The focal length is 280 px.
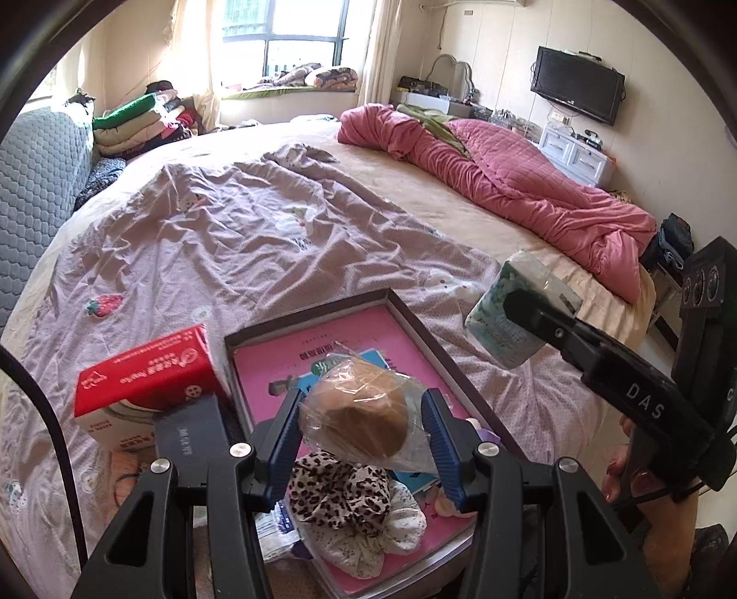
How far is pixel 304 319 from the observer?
0.34 meters

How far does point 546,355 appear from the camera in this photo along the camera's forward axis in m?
0.36

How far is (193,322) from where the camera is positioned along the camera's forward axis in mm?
345

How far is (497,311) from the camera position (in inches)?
6.28

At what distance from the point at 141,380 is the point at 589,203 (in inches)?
45.64

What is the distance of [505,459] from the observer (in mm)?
69

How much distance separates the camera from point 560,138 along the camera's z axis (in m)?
1.32

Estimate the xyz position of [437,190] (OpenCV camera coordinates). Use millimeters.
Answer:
(214, -394, 759)

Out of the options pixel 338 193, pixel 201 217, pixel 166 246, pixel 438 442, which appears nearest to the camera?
pixel 438 442

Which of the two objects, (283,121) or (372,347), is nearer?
(372,347)

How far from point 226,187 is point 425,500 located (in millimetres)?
789

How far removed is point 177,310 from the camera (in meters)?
0.35

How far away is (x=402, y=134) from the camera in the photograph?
84.5 cm

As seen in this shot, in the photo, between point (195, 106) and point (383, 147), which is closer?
point (383, 147)

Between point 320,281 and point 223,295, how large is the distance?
14.9 cm

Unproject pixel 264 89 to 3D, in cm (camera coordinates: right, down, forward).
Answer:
(-98.1, -225.2, 191.2)

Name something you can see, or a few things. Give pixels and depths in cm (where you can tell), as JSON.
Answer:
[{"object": "leopard-print scrunchie", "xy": [341, 491], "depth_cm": 19.9}, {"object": "red-and-white carton", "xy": [143, 387], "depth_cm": 19.0}, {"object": "shallow tray", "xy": [417, 323], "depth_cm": 34.5}, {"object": "tissue pack", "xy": [493, 325], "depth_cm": 16.6}, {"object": "pale floral scrunchie", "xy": [392, 535], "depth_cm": 18.1}, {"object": "clear plastic bag", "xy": [355, 417]}]

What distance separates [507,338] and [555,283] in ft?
0.16
